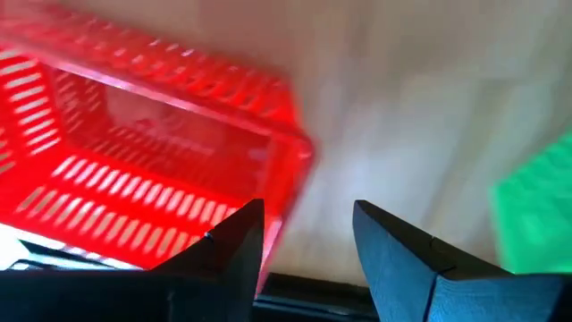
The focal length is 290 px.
Q: Would it be wrong to say the part of the green basket at (533, 193) is in the left half of the picture?
A: yes
Q: For someone looking through this camera's viewfinder, is the red basket at (152, 137) on their right or left?
A: left
